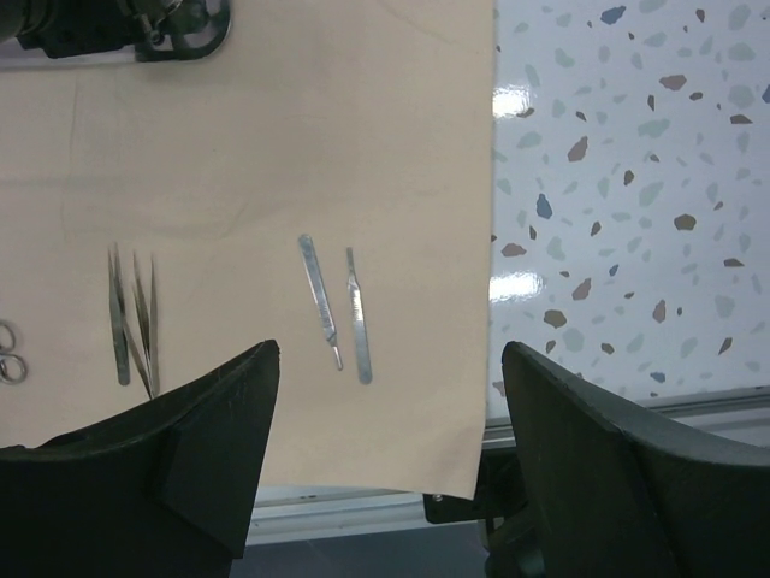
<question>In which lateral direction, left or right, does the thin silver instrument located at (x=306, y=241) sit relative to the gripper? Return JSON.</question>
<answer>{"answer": "left"}</answer>
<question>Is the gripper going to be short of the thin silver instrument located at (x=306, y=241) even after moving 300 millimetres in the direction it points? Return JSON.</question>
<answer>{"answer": false}</answer>
